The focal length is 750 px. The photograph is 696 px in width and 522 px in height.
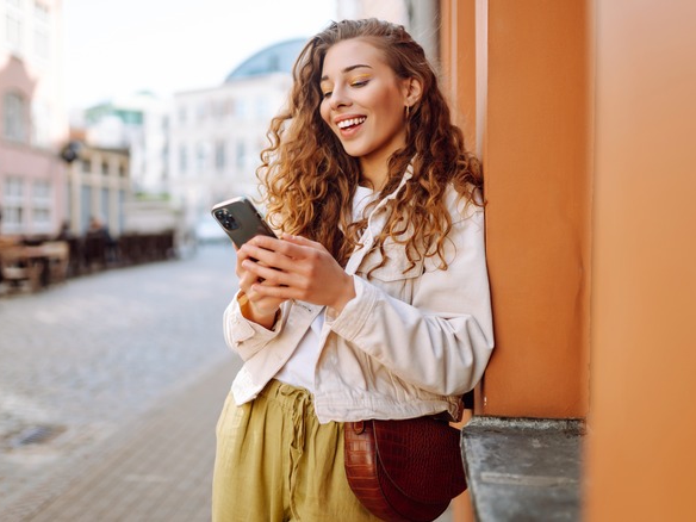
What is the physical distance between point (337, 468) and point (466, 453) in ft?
1.06

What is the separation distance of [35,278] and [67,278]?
163 inches

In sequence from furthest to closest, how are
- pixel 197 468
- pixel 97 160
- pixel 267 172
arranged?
1. pixel 97 160
2. pixel 197 468
3. pixel 267 172

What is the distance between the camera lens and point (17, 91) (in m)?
22.7

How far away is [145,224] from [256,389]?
36635 millimetres

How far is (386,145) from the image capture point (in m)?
1.83

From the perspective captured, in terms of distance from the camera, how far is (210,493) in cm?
419

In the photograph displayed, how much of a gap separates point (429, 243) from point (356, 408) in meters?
0.37

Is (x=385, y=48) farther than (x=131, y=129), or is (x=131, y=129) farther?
(x=131, y=129)

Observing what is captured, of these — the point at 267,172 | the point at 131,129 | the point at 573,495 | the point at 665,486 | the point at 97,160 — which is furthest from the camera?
the point at 131,129

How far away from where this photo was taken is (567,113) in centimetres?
165

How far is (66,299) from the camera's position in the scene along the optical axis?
14465 millimetres

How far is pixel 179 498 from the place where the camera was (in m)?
4.11

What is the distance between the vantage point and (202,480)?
4.41 m

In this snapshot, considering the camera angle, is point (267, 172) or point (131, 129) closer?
point (267, 172)

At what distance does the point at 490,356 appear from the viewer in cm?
165

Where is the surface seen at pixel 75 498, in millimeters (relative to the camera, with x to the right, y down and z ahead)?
(-1496, 1307, 4060)

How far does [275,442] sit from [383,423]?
0.28 m

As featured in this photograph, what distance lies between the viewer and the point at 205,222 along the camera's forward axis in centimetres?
4252

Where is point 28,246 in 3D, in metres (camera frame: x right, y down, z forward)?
(-7.66, -0.36, 17.63)

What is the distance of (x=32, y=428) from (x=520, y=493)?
5117 millimetres

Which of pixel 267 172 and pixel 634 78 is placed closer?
pixel 634 78

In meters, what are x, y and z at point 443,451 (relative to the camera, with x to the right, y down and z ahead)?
(0.20, 0.41, 1.62)
